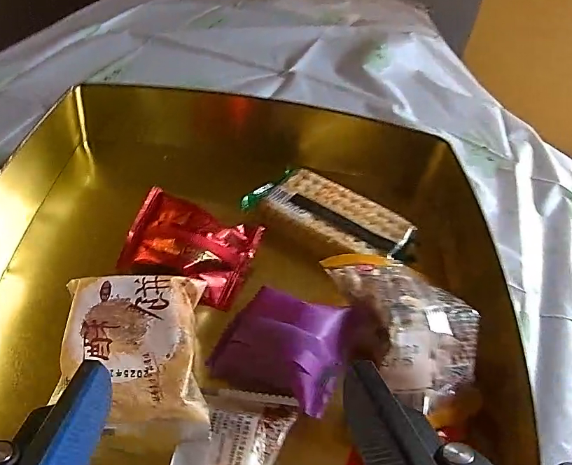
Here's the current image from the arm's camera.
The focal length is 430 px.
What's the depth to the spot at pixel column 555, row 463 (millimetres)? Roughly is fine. 193
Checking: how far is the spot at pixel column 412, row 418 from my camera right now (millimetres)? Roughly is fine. 86
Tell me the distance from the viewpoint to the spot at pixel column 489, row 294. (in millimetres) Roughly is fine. 218
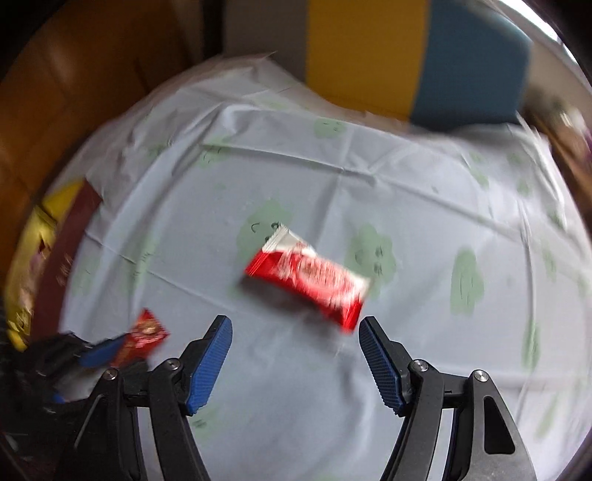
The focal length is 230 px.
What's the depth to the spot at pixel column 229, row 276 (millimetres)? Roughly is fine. 180
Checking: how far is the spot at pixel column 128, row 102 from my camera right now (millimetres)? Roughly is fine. 705
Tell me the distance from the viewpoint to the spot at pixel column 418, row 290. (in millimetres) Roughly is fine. 166
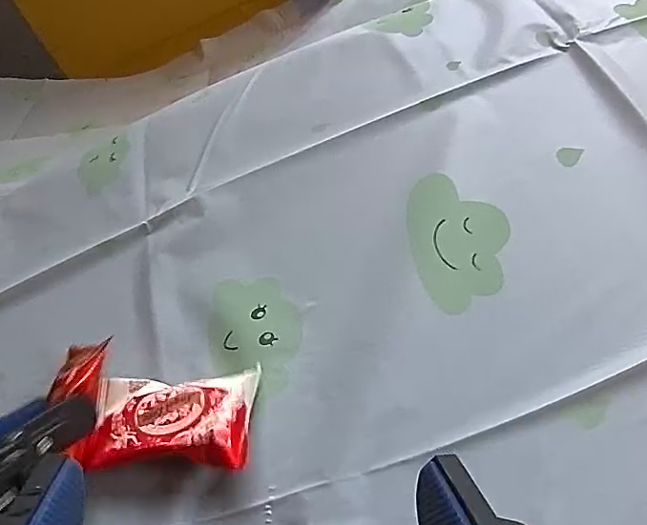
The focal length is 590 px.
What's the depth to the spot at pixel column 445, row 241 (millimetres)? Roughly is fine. 248
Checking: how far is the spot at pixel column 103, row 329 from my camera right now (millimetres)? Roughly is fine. 287
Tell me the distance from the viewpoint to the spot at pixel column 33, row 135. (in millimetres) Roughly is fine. 637
